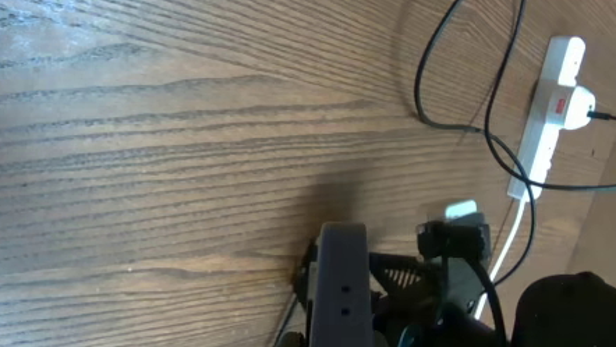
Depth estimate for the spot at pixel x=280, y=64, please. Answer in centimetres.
It's 29.2 cm away.
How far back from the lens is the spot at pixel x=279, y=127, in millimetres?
About 305 mm.
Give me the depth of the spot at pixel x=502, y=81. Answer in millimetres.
Maybe 496 mm.
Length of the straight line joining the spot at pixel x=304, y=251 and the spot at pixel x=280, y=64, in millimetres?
It's about 147 mm.
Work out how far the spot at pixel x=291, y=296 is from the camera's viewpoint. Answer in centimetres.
It's 36.1 cm away.
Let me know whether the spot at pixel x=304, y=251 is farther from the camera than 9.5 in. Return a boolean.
true
